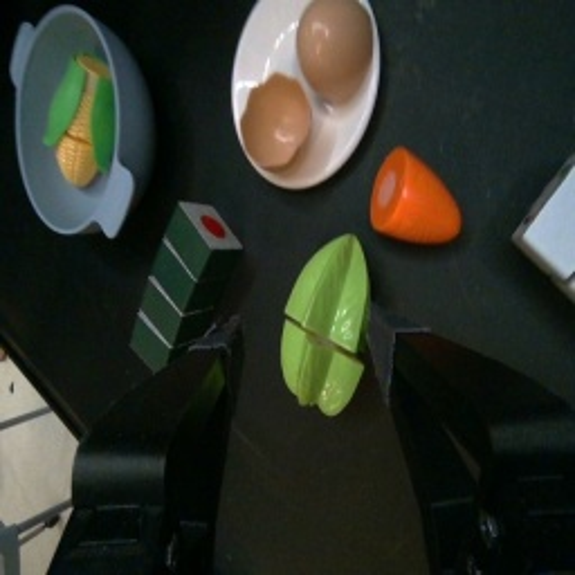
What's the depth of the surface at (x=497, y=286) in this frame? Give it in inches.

Somewhere near 7.7in.

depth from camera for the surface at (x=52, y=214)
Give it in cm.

Roughly 31.5cm.

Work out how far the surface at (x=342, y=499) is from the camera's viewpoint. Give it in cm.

That's 24.6cm.

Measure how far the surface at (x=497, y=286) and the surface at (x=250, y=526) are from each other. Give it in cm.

22.6cm or so.

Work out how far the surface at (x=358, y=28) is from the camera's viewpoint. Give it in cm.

Estimated at 19.8cm.

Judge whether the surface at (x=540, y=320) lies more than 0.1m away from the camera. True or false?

true

